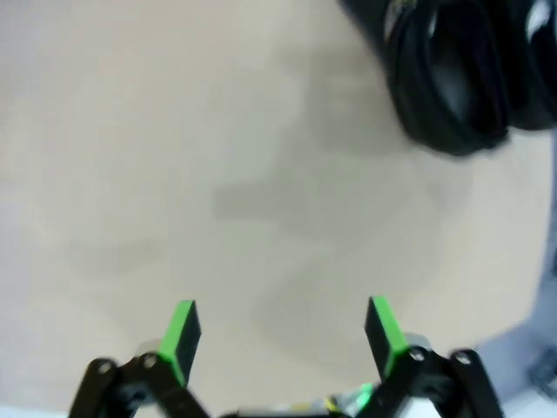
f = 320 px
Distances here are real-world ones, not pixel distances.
Between the point at <359, 373> and the point at <400, 172>, the distance is 25 cm.
From the look of it, the point at <359, 373> is 36 cm from the camera.
Weighing the point at <184, 193> against the point at <306, 303> for camera distance, the nearer is the point at <184, 193>.
Of the point at <401, 19> and the point at <245, 314>, the shallower in depth is the point at <401, 19>.
The depth of the point at <176, 124> is 25 cm.
Seen from the camera, the point at <400, 172> lies at a depth of 28 cm.
